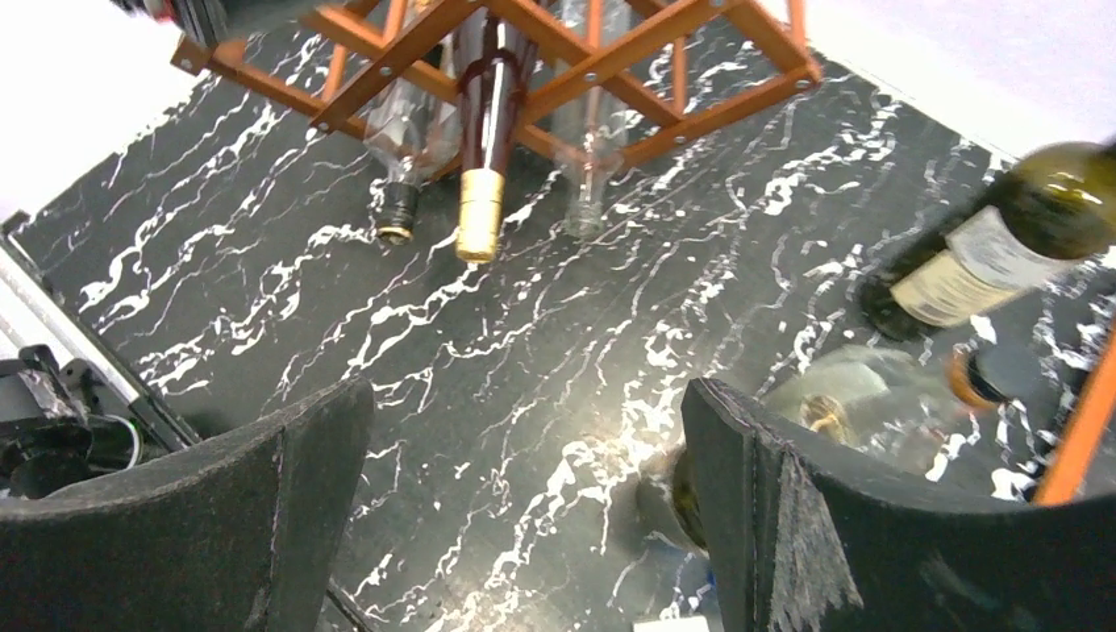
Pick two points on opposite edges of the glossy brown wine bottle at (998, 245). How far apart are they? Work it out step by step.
True size ≈ 7.1 cm
Edges: (974, 201), (1023, 292)
Size in the image = sqrt((1023 - 974)^2 + (292 - 201)^2) = 103 px
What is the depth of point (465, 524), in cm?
47.0
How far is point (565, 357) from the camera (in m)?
0.51
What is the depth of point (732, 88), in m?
0.60
